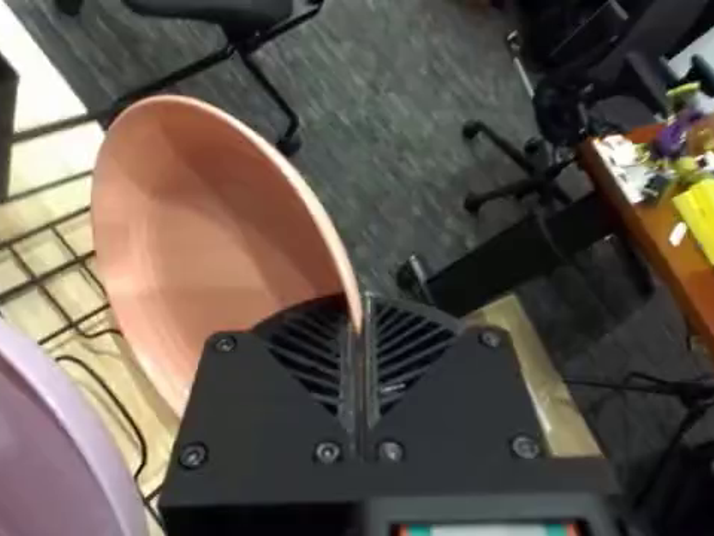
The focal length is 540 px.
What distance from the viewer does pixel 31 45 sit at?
402 mm

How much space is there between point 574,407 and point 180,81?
169.1cm

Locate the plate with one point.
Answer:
(214, 253)

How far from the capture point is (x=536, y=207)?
8.686ft

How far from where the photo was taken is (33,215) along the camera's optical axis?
349 mm

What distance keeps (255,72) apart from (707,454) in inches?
90.86

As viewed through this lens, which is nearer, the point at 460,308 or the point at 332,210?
the point at 460,308

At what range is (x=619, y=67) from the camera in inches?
70.39

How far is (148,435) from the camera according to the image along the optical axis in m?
0.331

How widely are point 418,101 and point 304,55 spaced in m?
0.602

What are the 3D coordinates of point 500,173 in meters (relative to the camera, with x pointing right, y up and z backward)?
(0.693, 0.458, -2.629)

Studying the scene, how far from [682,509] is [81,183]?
2.411m

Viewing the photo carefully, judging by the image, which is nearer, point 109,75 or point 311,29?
point 109,75

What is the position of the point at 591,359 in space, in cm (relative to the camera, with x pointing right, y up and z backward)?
(100.3, -39.2, -234.5)

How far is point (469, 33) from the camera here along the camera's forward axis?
3114 mm

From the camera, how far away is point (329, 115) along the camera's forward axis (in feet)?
7.045

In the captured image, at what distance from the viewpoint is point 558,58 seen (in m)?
3.353

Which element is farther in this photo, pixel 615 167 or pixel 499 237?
pixel 499 237
